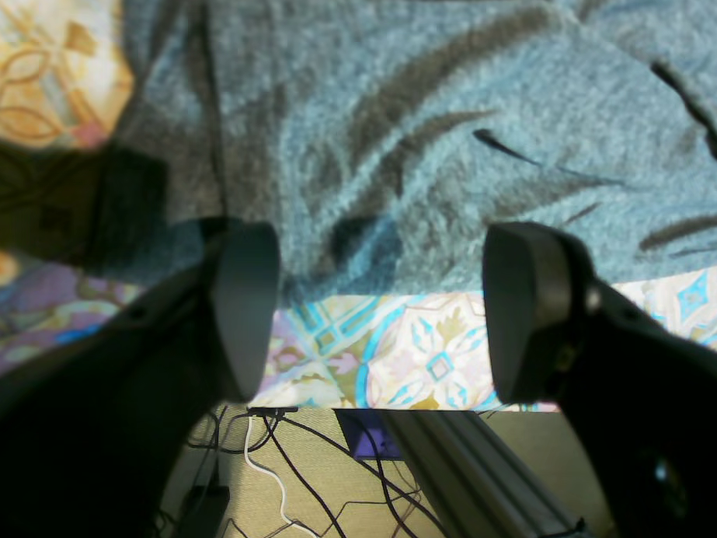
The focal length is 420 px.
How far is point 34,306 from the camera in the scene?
141 millimetres

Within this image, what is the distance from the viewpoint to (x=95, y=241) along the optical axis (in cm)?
13.9

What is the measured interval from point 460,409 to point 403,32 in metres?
0.175

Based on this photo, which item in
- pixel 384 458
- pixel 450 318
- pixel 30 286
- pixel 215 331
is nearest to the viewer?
pixel 215 331

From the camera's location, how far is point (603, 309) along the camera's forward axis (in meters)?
0.072

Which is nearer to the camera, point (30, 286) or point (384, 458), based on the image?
point (30, 286)

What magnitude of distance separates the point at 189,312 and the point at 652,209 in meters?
0.233

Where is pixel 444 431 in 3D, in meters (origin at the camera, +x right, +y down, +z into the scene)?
(0.073, 0.138, 0.349)

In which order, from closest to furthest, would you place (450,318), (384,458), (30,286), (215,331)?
1. (215,331)
2. (30,286)
3. (450,318)
4. (384,458)

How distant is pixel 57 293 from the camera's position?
142 mm

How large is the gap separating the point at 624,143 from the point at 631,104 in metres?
0.017

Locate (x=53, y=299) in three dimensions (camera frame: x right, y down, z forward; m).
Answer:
(-0.096, 0.010, 0.142)

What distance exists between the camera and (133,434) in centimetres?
7.1

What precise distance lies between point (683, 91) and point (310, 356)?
20.7 cm

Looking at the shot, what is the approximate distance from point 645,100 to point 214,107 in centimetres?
18.0

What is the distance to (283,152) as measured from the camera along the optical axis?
140 millimetres

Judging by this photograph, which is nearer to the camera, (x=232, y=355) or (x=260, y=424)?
(x=232, y=355)

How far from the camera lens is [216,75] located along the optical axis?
13.0 centimetres

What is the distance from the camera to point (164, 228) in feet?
0.467

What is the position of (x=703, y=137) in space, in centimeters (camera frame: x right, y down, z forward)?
(17.0, -6.5, 19.4)

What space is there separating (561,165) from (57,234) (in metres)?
0.190

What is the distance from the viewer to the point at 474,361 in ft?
0.700

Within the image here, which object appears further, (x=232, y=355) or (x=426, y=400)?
(x=426, y=400)
